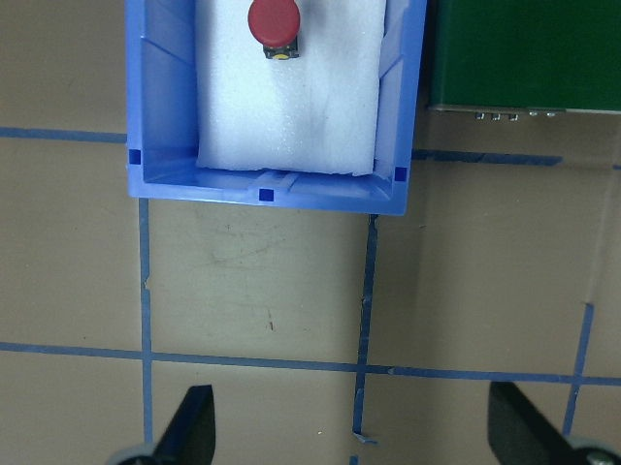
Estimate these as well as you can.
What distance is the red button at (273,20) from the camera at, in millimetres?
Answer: 325 millimetres
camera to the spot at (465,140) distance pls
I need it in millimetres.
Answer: 450 millimetres
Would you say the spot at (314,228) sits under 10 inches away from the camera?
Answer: no
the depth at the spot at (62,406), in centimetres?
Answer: 51.7 centimetres
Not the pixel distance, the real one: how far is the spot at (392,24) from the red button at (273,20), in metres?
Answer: 0.100 metres
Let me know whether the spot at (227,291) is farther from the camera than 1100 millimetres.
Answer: no
